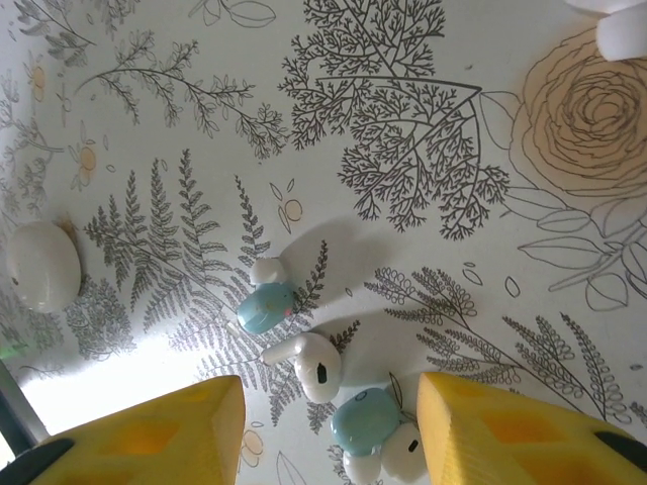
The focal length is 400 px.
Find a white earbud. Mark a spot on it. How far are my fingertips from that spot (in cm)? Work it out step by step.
Where the fingertips would meet: pixel (331, 392), depth ≈ 9.3 cm
White earbud: pixel (317, 363), depth ≈ 12.5 cm
Forward = object depth - fingertip depth = 12.5 - 9.3 = 3.2 cm
Right of the fingertips ≈ -0.4 cm
Down from the fingertips ≈ 0.3 cm
Distance = sqrt(forward^2 + right^2 + down^2) = sqrt(3.2^2 + (-0.4)^2 + 0.3^2) = 3.2 cm
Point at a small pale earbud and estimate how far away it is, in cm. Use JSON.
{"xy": [402, 455], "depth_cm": 12.2}
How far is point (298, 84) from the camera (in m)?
0.128
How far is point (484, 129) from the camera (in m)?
0.102
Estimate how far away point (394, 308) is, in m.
0.122
